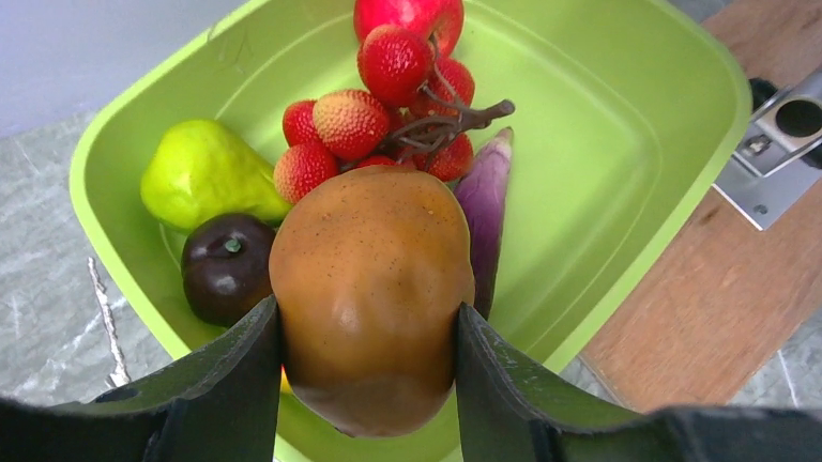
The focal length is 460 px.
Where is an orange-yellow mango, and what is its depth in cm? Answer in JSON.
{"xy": [370, 290], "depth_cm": 11.9}
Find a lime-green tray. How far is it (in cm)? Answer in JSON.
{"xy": [627, 140], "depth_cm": 34.6}
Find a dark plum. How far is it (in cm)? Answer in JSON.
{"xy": [226, 266], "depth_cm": 24.8}
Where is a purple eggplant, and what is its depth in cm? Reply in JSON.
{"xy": [485, 204], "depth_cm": 28.7}
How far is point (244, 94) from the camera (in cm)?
32.3
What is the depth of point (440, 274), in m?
0.129
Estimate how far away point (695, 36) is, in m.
0.287
